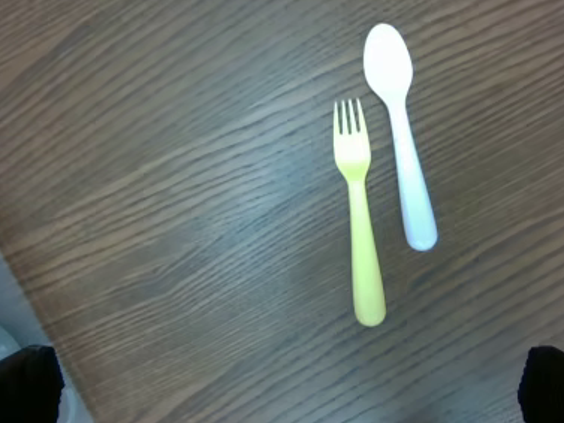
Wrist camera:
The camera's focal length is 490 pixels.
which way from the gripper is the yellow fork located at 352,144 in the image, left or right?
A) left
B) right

B

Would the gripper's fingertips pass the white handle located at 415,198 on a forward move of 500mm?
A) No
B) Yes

B

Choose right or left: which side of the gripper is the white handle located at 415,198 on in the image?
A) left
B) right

B

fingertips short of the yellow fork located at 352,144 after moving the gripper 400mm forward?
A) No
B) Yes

A

